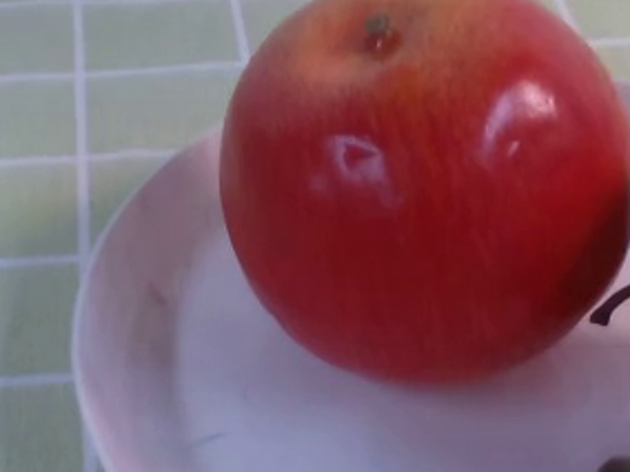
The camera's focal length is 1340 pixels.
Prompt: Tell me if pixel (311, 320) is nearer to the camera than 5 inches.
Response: no

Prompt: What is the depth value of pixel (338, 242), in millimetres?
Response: 236 millimetres from the camera.

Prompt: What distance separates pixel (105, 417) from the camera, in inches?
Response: About 10.1 inches.

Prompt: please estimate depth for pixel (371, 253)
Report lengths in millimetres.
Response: Around 235 millimetres.

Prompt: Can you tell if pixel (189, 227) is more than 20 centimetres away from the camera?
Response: yes

